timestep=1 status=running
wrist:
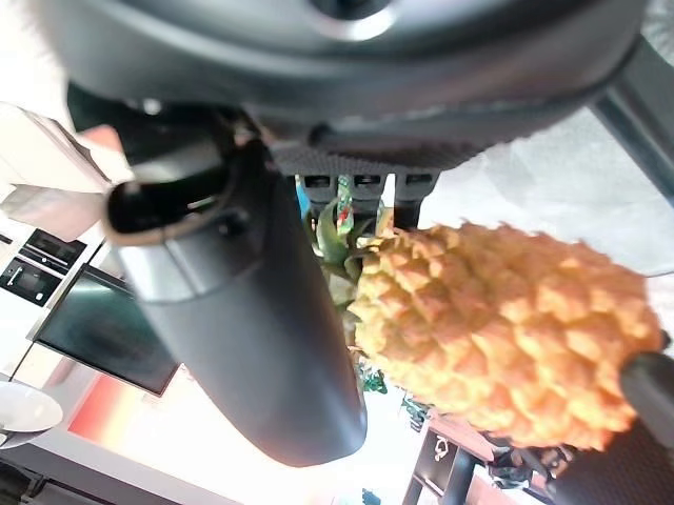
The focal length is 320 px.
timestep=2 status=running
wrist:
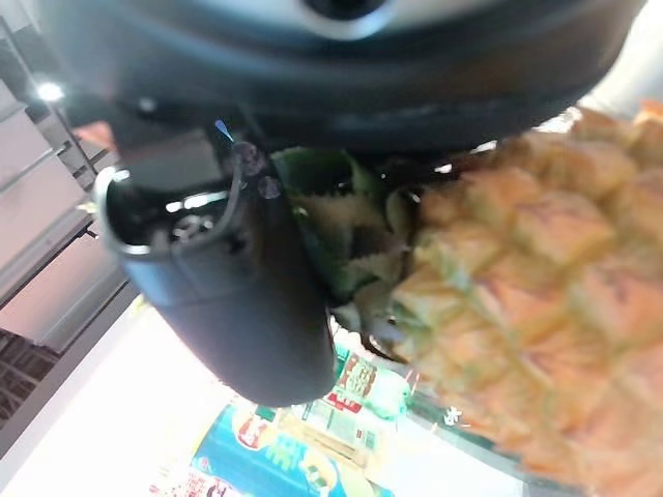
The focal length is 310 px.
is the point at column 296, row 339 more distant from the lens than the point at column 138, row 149 Yes
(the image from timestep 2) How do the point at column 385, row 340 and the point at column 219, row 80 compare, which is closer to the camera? The point at column 219, row 80
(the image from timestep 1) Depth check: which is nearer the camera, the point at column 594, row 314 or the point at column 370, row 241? The point at column 594, row 314
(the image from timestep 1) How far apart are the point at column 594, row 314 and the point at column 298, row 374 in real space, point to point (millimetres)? 127 mm
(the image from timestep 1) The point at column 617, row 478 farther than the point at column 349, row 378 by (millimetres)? 69 mm
